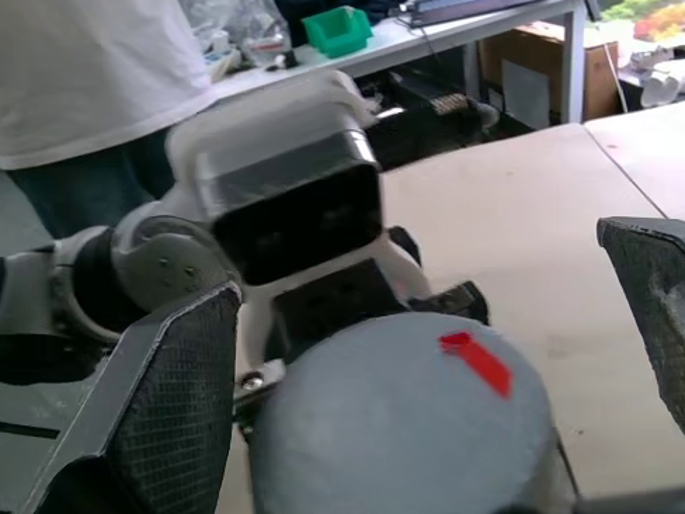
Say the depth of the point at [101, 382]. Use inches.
roughly 2.8 in

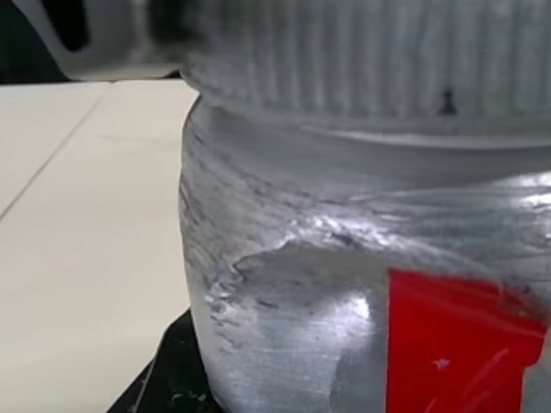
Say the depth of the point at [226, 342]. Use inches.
roughly 2.4 in

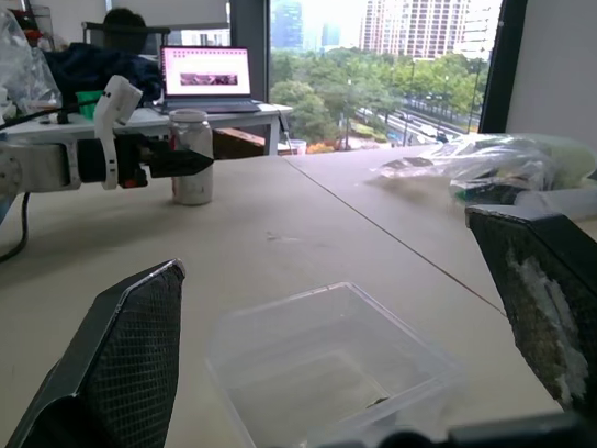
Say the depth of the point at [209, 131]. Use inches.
roughly 20.9 in

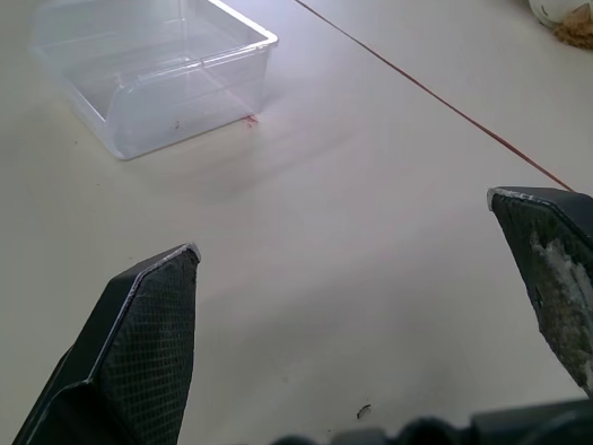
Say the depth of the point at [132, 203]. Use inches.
roughly 7.7 in

